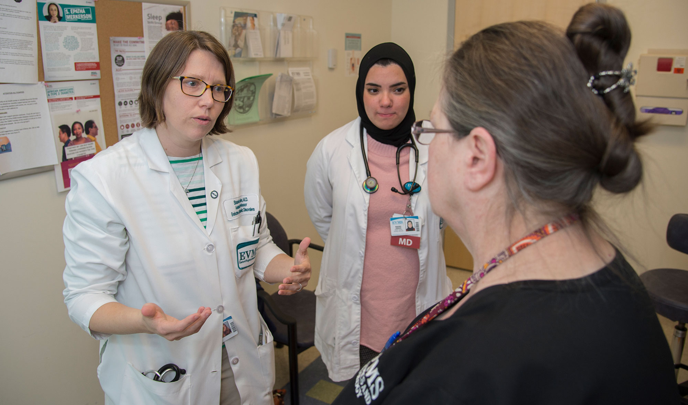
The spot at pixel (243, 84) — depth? The depth is 204.6 cm.
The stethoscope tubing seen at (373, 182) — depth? The depth is 159.2 cm.
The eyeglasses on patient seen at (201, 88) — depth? The depth is 121.8 cm.
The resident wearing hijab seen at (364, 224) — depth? The depth is 158.1 cm.
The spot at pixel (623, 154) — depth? The depth is 77.6 cm.
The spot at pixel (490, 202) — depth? The depth is 86.2 cm.
